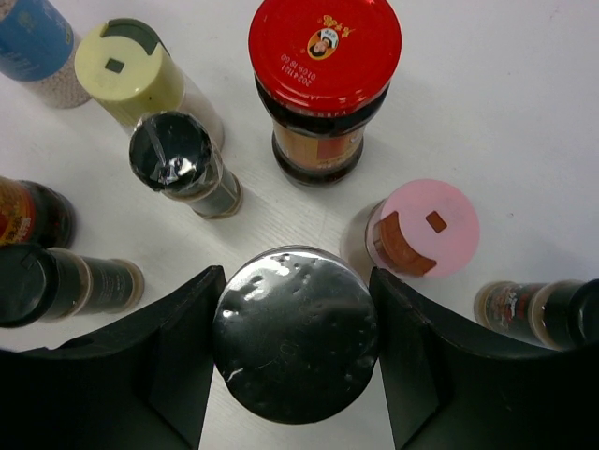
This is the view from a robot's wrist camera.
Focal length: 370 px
The width of the silver-lidded jar located at 296,327 is 5.0 cm.
From the viewpoint of this photo, the silver-lidded jar located at 296,327 is 11.1 cm away.
The range from the camera to the pink-capped jar located at 421,232 is 16.8 cm.
